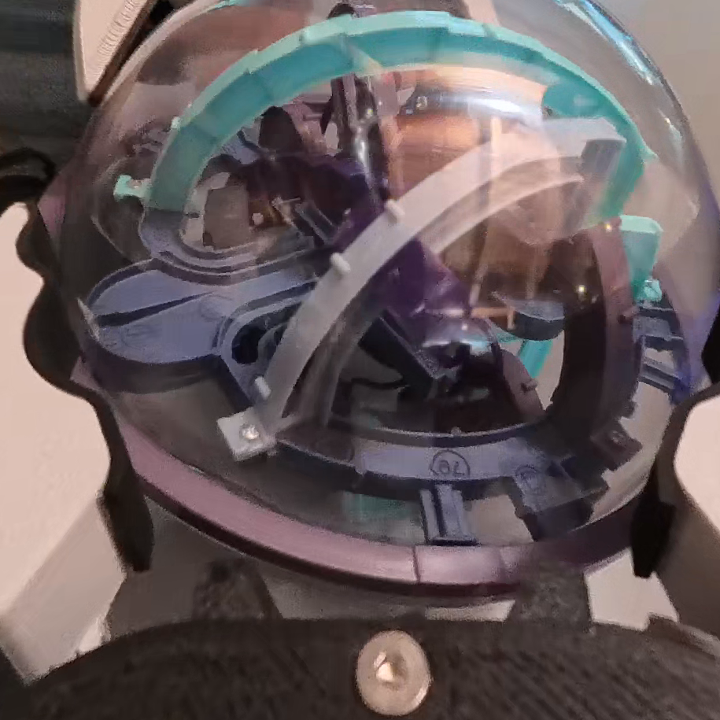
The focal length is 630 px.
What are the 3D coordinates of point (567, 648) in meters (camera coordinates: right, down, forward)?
(0.017, 0.022, 0.056)

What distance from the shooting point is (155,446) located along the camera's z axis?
0.119 m

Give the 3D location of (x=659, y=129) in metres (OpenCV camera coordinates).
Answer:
(0.055, -0.042, 0.107)

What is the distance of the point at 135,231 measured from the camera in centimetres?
11.2

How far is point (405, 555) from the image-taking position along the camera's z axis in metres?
0.116

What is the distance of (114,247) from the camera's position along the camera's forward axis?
114 millimetres

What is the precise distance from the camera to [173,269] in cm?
11.0

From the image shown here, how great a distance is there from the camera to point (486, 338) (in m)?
0.104

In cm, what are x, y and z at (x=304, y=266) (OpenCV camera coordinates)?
(-0.9, -1.6, 10.3)

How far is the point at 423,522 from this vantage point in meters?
0.114

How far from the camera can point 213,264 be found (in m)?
0.108

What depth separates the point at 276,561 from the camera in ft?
0.398
